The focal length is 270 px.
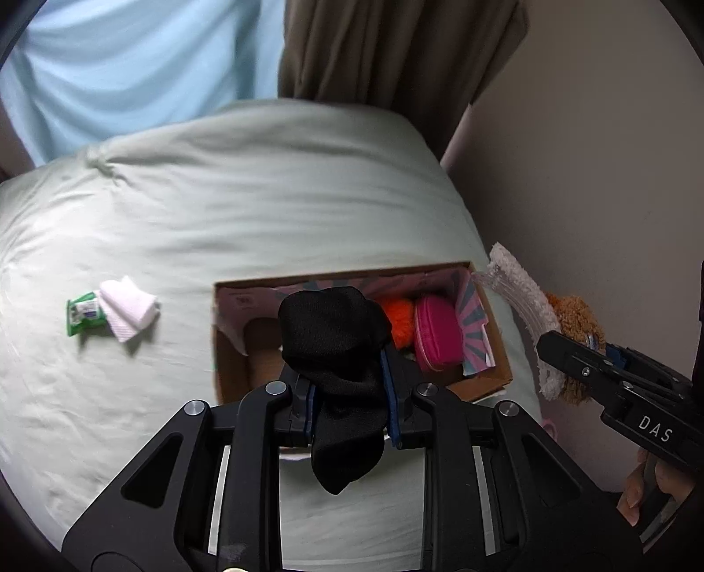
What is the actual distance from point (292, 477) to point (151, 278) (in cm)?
34.8

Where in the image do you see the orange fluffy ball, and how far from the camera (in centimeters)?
(403, 324), 31.7 centimeters

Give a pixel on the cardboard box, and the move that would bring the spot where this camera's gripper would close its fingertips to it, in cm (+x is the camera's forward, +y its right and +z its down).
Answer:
(495, 348), offset (14.9, 16.7, 5.6)

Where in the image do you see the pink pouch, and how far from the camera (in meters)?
(438, 335), 0.317 meters

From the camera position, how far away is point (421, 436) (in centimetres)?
6.4

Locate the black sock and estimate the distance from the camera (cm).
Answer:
(337,348), 7.8 cm

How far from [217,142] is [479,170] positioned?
0.66m

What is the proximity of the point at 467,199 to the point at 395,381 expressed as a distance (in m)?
0.76

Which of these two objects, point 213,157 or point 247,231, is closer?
point 247,231

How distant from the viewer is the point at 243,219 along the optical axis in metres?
0.41

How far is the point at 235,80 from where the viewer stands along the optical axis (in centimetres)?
63.7

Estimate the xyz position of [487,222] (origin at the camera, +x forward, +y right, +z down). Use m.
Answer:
(0.665, 0.362, -0.131)

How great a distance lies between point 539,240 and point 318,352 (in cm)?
62.1

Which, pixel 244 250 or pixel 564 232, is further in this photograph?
pixel 564 232

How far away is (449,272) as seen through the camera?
333 millimetres

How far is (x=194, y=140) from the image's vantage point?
0.44 meters

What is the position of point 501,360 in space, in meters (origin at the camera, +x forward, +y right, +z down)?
(0.271, 0.171, 0.104)

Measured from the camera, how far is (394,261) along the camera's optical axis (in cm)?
42.5

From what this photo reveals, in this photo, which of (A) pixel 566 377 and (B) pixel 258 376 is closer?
(A) pixel 566 377

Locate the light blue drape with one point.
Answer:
(132, 66)

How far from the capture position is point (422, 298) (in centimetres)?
34.6

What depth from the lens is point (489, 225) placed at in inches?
25.98

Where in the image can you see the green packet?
[84, 313]
